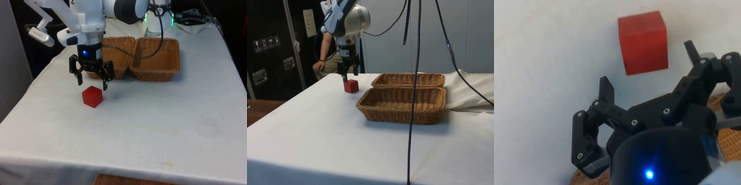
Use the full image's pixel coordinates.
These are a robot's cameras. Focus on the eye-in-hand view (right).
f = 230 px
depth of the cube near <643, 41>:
23.9cm
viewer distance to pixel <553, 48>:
30.1cm
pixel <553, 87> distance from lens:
33.9cm
